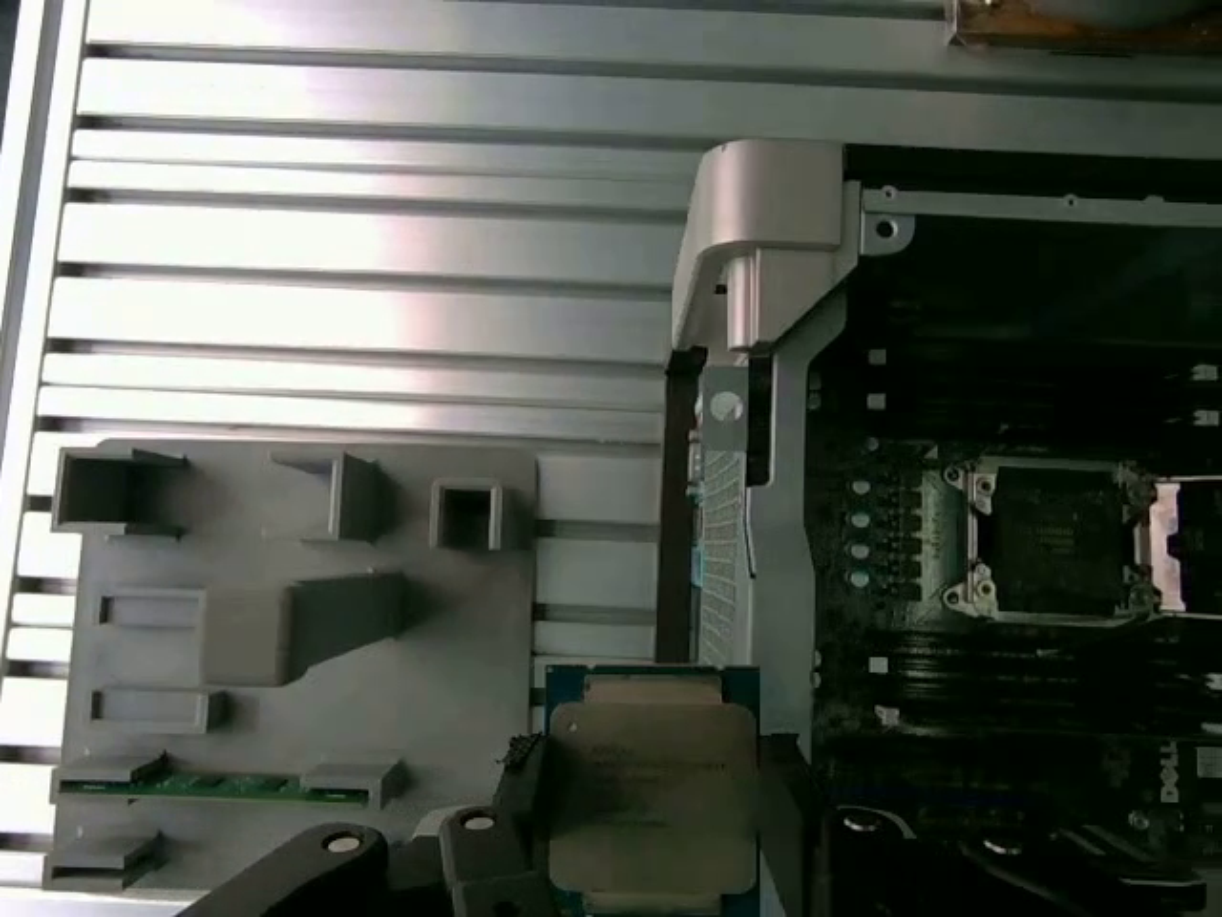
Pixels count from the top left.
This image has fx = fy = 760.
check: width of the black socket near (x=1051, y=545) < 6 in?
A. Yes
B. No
A
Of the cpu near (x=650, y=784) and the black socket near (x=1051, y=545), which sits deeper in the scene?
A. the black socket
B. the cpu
A
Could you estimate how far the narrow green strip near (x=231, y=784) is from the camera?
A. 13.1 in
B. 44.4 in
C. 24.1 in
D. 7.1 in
A
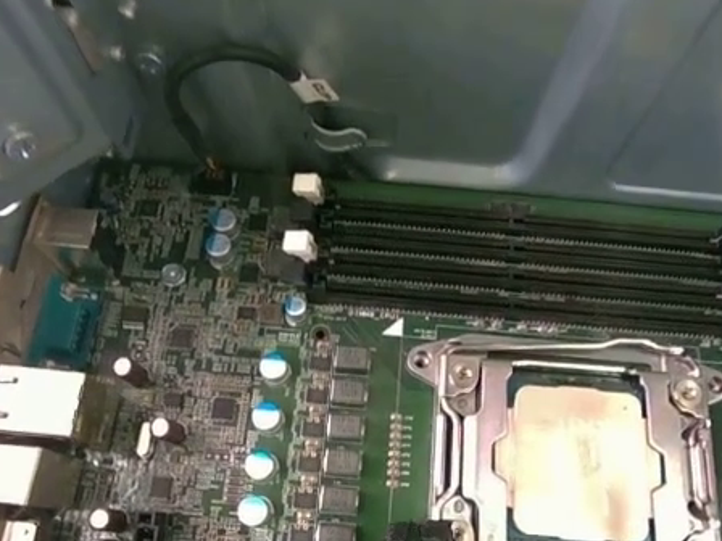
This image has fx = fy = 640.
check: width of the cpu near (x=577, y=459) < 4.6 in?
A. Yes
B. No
A
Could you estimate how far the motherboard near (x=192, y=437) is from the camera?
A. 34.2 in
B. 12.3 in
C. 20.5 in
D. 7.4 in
D
